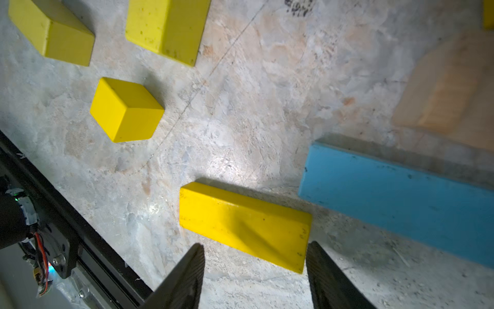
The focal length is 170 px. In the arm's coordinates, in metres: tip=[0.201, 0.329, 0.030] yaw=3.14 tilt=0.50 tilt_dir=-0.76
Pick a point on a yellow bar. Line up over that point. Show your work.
Yellow bar: at (243, 227)
Where the gripper would land: (256, 240)
Offset right in the image ~ -0.008 m
Offset up in the image ~ 0.006 m
Image right, in the arm's axes = (cos(yaw), sin(yaw)) = (cos(3.14), sin(3.14)) = (-1.000, 0.002)
Image up, in the arm's axes = (-sin(yaw), cos(yaw)) = (-0.002, -1.000)
Move = offset right * image right + offset up * image up = -0.008 * (-1.000, 0.002) + 0.006 * (-0.002, -1.000) = (0.008, -0.006) m
New position = tip + move = (0.201, 0.329) + (0.008, -0.006) = (0.209, 0.323) m
Distance to move = sqrt(0.008**2 + (-0.006)**2) = 0.010 m
Lined up to begin with (within 0.02 m)? 0.010 < 0.02, so yes
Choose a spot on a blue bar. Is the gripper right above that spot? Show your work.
Blue bar: at (395, 197)
Where the gripper would land: (256, 240)
Offset right in the image ~ 0.065 m
Offset up in the image ~ 0.034 m
Image right, in the arm's axes = (cos(yaw), sin(yaw)) = (cos(3.14), sin(3.14)) = (-1.000, 0.002)
Image up, in the arm's axes = (-sin(yaw), cos(yaw)) = (-0.002, -1.000)
Move = offset right * image right + offset up * image up = 0.065 * (-1.000, 0.002) + 0.034 * (-0.002, -1.000) = (-0.065, -0.034) m
New position = tip + move = (0.201, 0.329) + (-0.065, -0.034) = (0.136, 0.295) m
Distance to move = sqrt((-0.065)**2 + (-0.034)**2) = 0.073 m
Lined up (within 0.02 m)? 0.073 >= 0.02, so no
